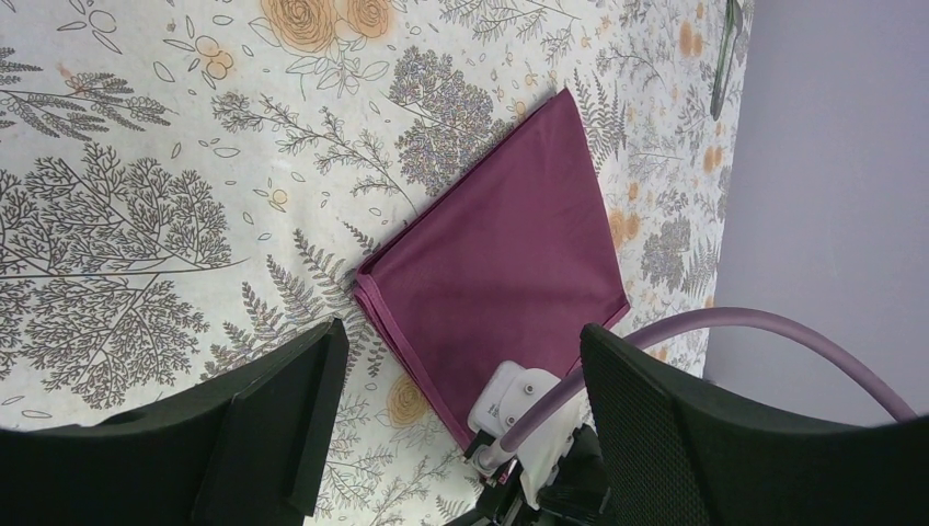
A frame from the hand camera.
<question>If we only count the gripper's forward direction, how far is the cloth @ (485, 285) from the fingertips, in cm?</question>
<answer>13.7 centimeters</answer>
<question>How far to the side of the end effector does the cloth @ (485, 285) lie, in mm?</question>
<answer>Right 16 millimeters</answer>
